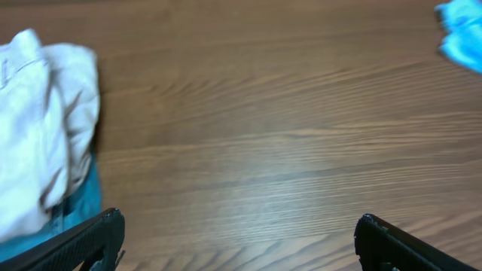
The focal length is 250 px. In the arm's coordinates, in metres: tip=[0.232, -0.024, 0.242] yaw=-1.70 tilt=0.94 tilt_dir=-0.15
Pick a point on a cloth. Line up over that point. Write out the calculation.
Cloth: at (49, 91)
Going straight down, the gripper lands at: (233, 250)
Error right in the image ≈ -0.252 m
Error up in the image ≈ 0.187 m
Image right, in the arm's axes = (cos(yaw), sin(yaw)) = (cos(-1.70), sin(-1.70)) = (-0.129, -0.992)
Image up, in the arm's axes = (-sin(yaw), cos(yaw)) = (0.992, -0.129)
Move = error right * image right + error up * image up = -0.252 * (-0.129, -0.992) + 0.187 * (0.992, -0.129) = (0.218, 0.226) m
Target = tip + move = (0.232, -0.024) + (0.218, 0.226) = (0.450, 0.202) m
Distance to move = sqrt(0.218^2 + 0.226^2) = 0.314 m
Lined up before the move (within 0.02 m)? 0.314 >= 0.02, so no
